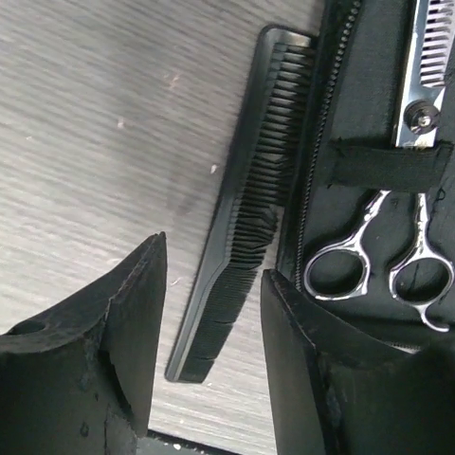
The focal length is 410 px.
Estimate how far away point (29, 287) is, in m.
0.181
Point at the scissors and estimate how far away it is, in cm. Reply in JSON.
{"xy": [435, 18], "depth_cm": 10.6}
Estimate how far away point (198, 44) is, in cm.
12.2
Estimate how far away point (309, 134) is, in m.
0.127
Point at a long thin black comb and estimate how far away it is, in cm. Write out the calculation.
Pixel: (256, 184)
Edges: (217, 202), (277, 218)
Size in pixels = sqrt((277 - 217)^2 + (218 - 202)^2) = 62 px
True size: about 2.4 cm
Distance = focal length * true size / size in pixels = 410 * 2.4 / 62 = 15.9 cm
